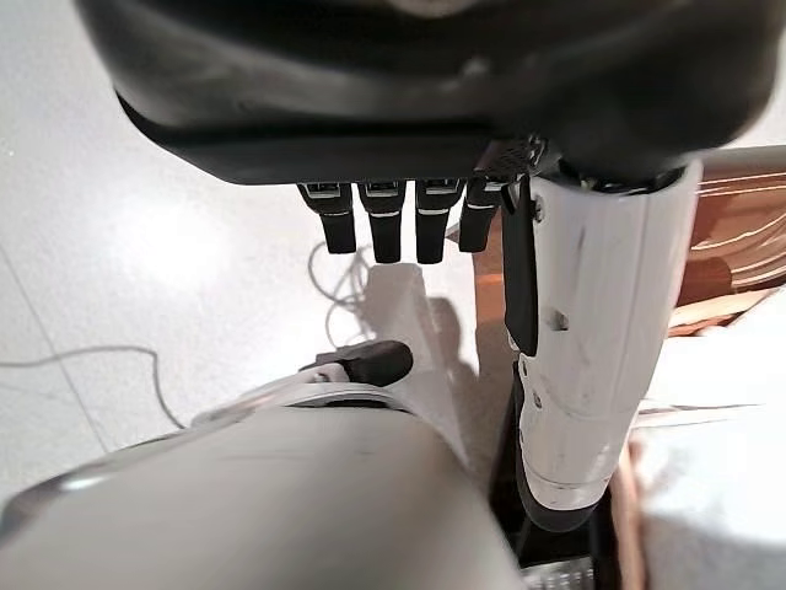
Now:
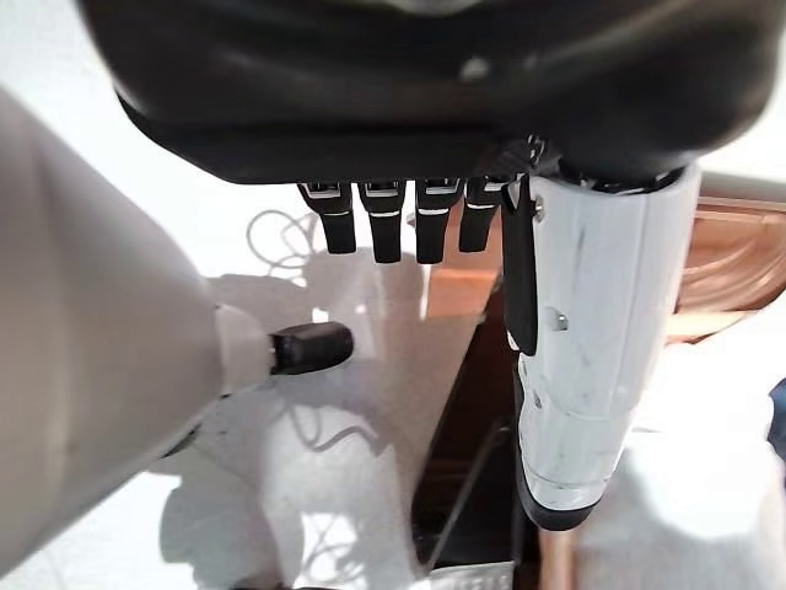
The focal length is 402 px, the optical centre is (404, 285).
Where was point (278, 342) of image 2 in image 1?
[346, 365]
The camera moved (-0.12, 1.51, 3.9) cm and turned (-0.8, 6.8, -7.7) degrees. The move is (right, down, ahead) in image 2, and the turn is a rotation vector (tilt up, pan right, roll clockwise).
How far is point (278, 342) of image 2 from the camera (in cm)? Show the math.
Same point in image 1: (346, 365)
Lens distortion: small
With the camera's turn undone = (346, 365) rotated by (0.8, -6.8, 7.7) degrees = (286, 349)
Parallax in x = 286 - 278 = 8 px, too small to triangulate
Depth ≈ 46.0 cm
